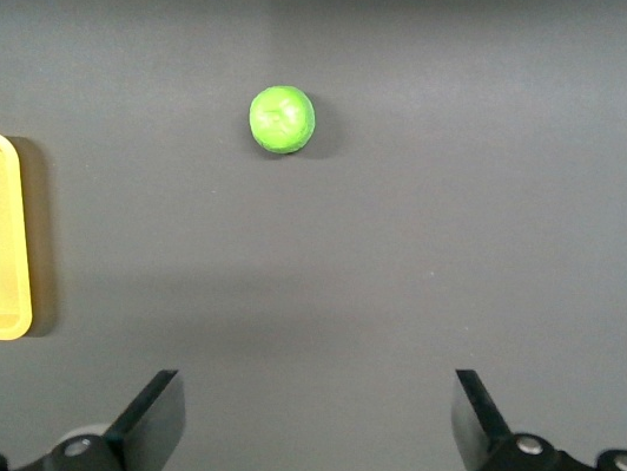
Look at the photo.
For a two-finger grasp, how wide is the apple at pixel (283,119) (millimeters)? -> It's about 74 mm across.
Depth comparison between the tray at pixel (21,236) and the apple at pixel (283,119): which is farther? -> The tray is deeper.
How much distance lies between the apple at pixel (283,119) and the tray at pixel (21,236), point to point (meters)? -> The distance is about 0.372 m.
